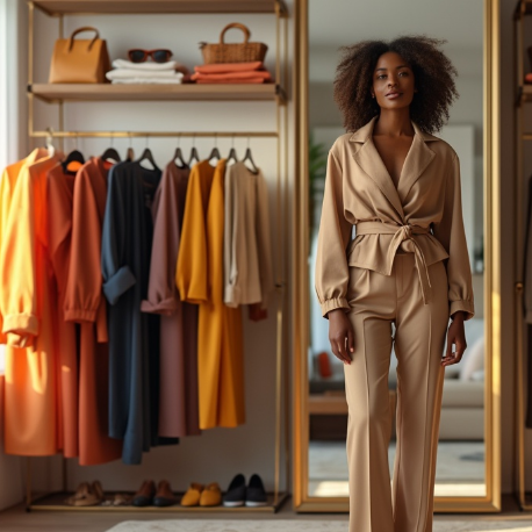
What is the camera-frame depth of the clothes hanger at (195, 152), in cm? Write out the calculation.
Edge pixels: (194, 136), (190, 168)
Actual size parallel to the image plane: about 15.1 cm
Size in the image = sqrt((194 - 190)^2 + (168 - 136)^2) = 32 px
Focal length: about 860 px
Depth = focal length * actual size / size in the image = 860 * 15.1 / 32 = 405.8 cm
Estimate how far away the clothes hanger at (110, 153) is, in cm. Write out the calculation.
Edge pixels: (100, 157), (120, 157)
Actual size parallel to the image plane: about 9.3 cm
Size in the image = 120 - 100 = 20 px
Depth = focal length * actual size / size in the image = 860 * 9.3 / 20 = 399.9 cm
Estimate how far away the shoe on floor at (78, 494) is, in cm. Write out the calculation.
Edge pixels: (65, 502), (89, 502)
Actual size parallel to the image plane: about 10.8 cm
Size in the image = 89 - 65 = 24 px
Depth = focal length * actual size / size in the image = 860 * 10.8 / 24 = 387.0 cm
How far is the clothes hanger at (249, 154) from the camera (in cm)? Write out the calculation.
Edge pixels: (247, 138), (259, 172)
Actual size parallel to the image plane: about 16.9 cm
Size in the image = sqrt((259 - 247)^2 + (172 - 138)^2) = 36 px
Depth = focal length * actual size / size in the image = 860 * 16.9 / 36 = 403.7 cm
